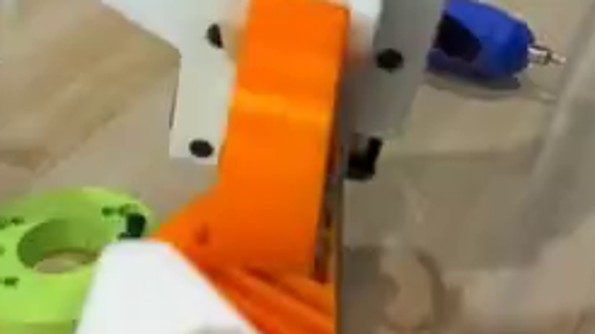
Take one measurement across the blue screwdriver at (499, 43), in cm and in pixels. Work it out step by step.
Actual size ≈ 4.2 cm
Edges: (490, 80), (507, 12)
Size in the image = √((507 - 490)² + (80 - 12)²) = 70 px
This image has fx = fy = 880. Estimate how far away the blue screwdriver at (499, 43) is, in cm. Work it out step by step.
Distance = focal length · actual size / size in the image = 880 · 4.2 / 70 = 52.8 cm
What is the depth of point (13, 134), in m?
0.483
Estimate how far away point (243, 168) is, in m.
0.153
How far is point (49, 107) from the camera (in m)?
0.508
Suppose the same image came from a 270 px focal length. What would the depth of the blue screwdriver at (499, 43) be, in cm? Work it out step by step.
Distance = focal length · actual size / size in the image = 270 · 4.2 / 70 = 16.2 cm
